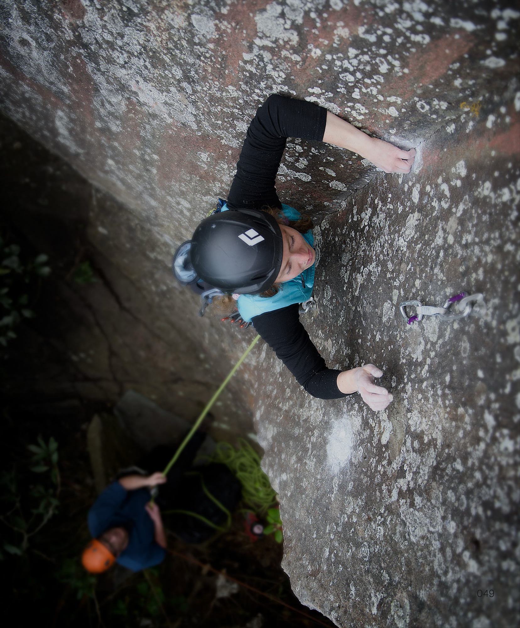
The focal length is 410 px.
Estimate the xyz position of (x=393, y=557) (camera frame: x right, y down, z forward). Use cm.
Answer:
(42, 76, 127)

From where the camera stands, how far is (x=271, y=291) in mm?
1615

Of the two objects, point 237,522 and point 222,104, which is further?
point 237,522

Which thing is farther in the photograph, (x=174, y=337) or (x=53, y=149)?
(x=174, y=337)

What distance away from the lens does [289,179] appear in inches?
74.0

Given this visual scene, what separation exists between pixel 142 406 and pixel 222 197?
9.62 feet

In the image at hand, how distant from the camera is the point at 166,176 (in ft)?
7.77

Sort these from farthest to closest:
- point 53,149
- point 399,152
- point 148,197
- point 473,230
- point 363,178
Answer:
point 53,149 > point 148,197 > point 363,178 > point 399,152 > point 473,230

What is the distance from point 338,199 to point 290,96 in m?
0.61

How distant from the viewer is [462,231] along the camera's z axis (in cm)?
115

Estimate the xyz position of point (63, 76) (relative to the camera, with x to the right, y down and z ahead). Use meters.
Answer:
(-1.01, -1.22, 2.10)

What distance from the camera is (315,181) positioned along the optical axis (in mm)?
1825

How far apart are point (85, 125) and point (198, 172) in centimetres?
89

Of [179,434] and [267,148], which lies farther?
[179,434]

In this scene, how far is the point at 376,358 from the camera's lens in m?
1.52

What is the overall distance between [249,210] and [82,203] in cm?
273

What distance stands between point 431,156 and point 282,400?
1480 mm

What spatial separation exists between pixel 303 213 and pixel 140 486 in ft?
9.16

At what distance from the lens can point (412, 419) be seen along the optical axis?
127 cm

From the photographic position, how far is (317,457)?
1829mm

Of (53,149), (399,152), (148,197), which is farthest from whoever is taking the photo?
(53,149)

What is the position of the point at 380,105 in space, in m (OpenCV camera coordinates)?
(0.38, -0.66, 1.29)

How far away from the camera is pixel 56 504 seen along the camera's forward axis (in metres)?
3.68
